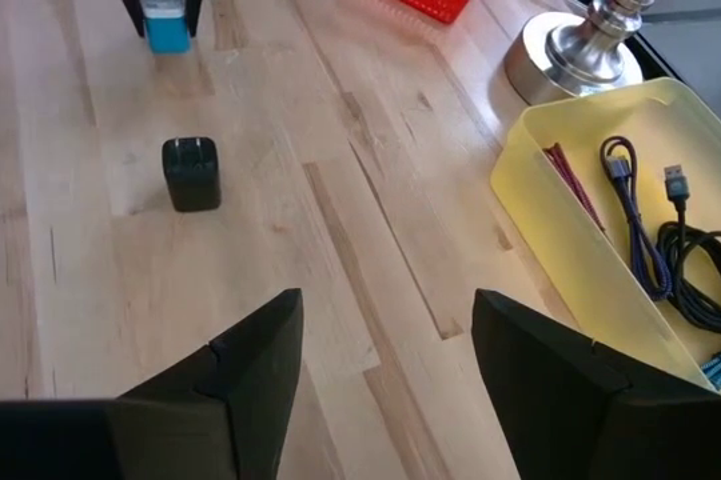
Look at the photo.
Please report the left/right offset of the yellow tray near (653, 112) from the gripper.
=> 25.9 cm right
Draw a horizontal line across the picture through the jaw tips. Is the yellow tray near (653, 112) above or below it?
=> above
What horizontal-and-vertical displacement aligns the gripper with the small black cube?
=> 10.9 cm left / 1.3 cm up
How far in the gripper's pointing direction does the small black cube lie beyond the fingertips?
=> 16.6 cm
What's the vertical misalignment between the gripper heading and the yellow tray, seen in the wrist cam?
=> 2.8 cm up
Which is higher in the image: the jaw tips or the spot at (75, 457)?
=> the jaw tips
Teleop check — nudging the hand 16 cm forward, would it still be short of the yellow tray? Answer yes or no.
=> yes
